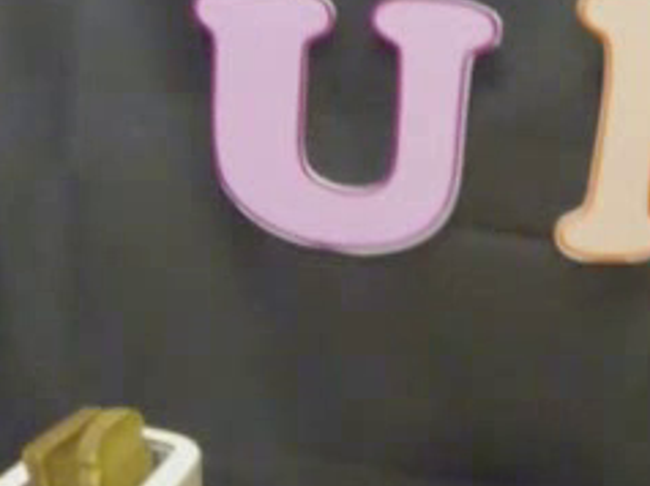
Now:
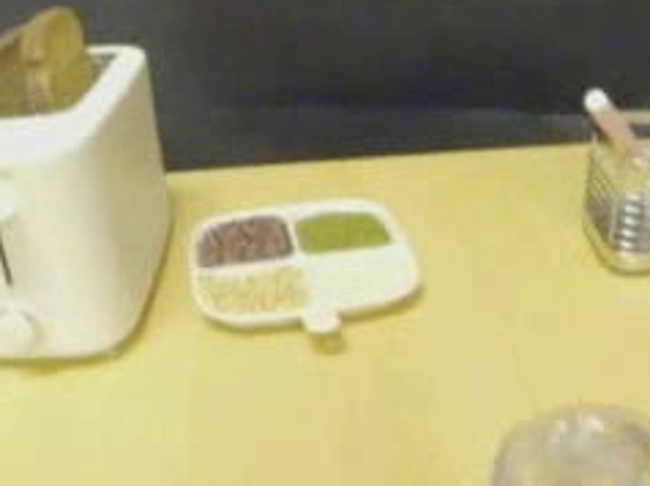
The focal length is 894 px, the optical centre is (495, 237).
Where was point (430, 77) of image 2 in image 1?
[492, 467]
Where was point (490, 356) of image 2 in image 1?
out of view
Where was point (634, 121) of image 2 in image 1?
out of view
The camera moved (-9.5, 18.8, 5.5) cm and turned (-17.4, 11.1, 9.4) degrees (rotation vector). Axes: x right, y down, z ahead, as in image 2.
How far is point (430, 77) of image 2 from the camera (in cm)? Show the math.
Same point in image 1: (492, 467)
Lens distortion: too large to triangulate
Depth ≈ 87.6 cm
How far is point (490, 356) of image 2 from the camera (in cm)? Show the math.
Same point in image 1: out of view, so can't triangulate
Depth ≈ 53.0 cm
